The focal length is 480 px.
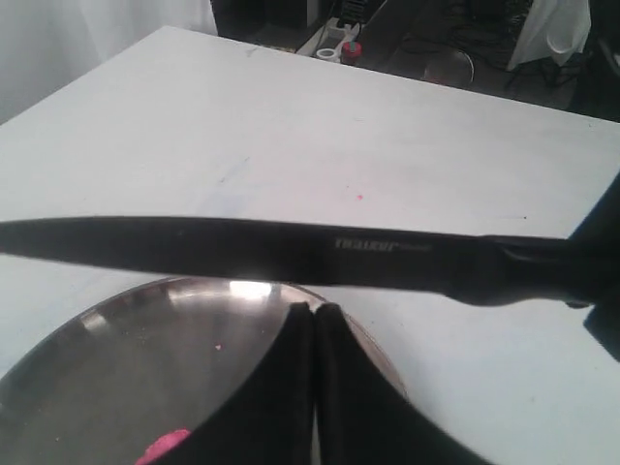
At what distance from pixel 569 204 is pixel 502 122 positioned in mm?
140

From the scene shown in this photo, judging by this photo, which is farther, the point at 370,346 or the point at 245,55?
the point at 245,55

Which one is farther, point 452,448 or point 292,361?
point 292,361

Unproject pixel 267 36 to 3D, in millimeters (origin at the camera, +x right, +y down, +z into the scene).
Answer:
(-226, -963, 2643)

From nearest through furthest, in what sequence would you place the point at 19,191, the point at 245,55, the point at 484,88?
the point at 19,191 → the point at 245,55 → the point at 484,88

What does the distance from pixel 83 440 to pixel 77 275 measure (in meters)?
0.14

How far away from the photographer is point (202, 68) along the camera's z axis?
0.67 meters

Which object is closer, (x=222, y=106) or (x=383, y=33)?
(x=222, y=106)

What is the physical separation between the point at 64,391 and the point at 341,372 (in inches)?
11.03

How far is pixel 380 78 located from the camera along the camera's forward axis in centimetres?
63.0

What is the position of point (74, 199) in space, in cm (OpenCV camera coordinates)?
(-22.1, -1.1, 45.3)

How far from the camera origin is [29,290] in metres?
0.37

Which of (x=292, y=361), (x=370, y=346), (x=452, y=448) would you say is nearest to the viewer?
(x=452, y=448)

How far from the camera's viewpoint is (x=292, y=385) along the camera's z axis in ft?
0.26

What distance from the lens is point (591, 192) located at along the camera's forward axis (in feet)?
1.48

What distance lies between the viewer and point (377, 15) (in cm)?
281.9

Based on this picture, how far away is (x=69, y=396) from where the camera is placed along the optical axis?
29.7 centimetres

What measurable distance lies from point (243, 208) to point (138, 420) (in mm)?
200

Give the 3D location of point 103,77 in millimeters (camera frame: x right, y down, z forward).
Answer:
(-280, -182, 655)

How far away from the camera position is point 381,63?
8.102 feet

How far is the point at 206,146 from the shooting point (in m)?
0.52

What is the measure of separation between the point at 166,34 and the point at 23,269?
1.678ft

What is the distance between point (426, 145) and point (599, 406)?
0.29m
